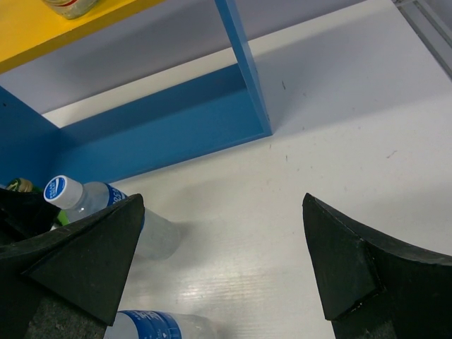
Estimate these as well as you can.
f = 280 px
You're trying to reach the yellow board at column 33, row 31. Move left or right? Left
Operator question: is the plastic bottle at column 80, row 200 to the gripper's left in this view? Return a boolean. True
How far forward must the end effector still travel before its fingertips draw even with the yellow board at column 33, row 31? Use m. 0.245 m
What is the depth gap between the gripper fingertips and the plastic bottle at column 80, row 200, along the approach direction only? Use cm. 7.5 cm
